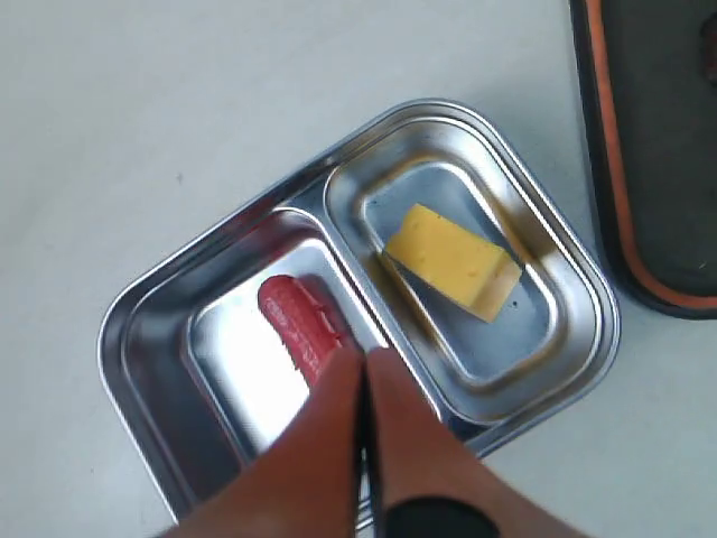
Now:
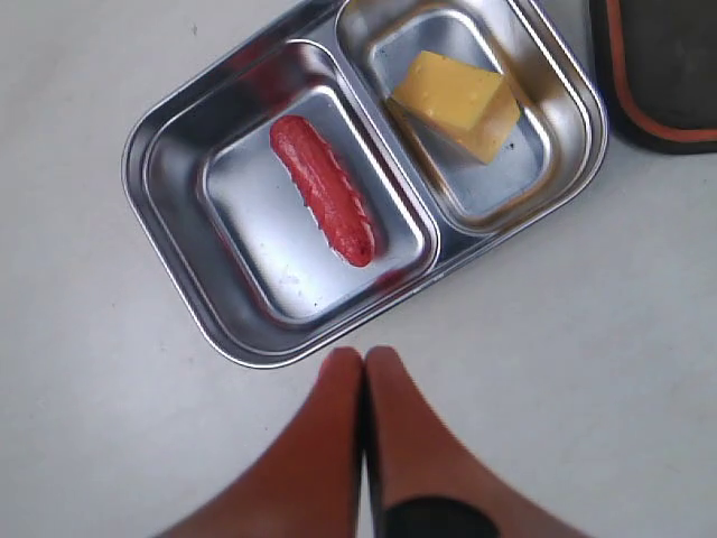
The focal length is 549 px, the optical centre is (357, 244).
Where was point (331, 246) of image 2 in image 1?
hidden
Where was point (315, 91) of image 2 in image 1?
[304, 244]
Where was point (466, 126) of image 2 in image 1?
[465, 298]
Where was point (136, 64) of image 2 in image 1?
[120, 212]
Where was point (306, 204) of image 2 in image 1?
[297, 369]
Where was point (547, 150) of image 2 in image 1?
[553, 310]
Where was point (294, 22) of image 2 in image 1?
[284, 191]
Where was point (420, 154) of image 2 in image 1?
[418, 310]
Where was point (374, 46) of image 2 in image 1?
[366, 198]
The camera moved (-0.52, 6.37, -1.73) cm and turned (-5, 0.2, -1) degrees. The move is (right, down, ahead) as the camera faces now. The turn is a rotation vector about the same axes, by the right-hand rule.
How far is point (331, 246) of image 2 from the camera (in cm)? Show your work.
Same point in image 1: hidden, so can't triangulate
Estimated depth ≈ 31.8 cm
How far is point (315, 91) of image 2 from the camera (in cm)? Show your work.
Same point in image 1: (304, 244)
Lens distortion: small
With the camera's turn undone = (304, 244) rotated by (5, -0.2, 1) degrees = (302, 195)
Parallax in y = 195 - 91 = 104 px
Pixels from centre = 195 - 244 = -49 px
Depth = (focal length · move down - pixels from centre · move ahead) / parallax = (549 · 6.37 - (-49) · (-1.73)) / 104 = (3497.13 - 84.77) / 104 = 3412.36 / 104 = 32.8 cm
